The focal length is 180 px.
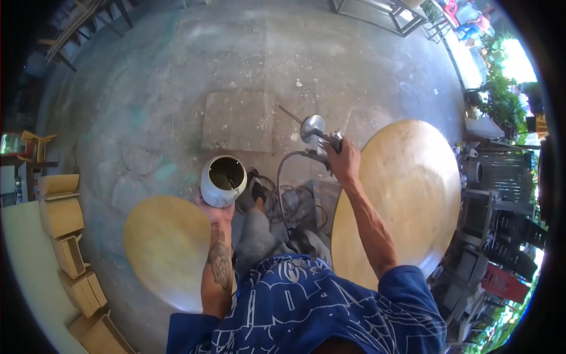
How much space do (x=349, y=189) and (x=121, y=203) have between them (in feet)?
5.813

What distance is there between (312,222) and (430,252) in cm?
91.6

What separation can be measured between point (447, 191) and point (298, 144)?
1.155m

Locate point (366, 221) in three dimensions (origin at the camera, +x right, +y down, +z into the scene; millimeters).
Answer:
(202, 92, 371)

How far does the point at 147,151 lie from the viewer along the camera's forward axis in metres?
1.164

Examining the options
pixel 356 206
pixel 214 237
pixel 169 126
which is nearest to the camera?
pixel 356 206

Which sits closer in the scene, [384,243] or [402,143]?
[384,243]

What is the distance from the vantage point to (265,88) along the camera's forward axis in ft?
3.839

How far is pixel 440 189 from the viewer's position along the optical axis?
809 mm

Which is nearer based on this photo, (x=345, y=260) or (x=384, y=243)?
(x=384, y=243)

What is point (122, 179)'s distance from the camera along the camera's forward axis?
1134 mm

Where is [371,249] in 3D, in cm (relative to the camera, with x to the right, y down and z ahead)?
(21.9, 15.9, 35.8)

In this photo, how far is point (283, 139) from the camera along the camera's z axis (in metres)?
1.248

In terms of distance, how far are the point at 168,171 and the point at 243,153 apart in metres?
0.622

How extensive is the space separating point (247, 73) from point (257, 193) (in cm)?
87.5

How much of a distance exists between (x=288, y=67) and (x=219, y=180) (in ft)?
3.647

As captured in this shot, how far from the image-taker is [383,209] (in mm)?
758

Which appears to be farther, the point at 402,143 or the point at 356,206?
the point at 402,143

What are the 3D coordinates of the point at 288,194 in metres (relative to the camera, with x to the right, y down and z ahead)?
(0.074, 0.092, 1.255)

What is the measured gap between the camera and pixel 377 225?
1.161 ft

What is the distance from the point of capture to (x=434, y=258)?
0.825m

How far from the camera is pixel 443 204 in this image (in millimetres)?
820

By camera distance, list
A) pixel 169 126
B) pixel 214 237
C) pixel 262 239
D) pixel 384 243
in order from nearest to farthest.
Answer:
pixel 384 243 < pixel 214 237 < pixel 262 239 < pixel 169 126
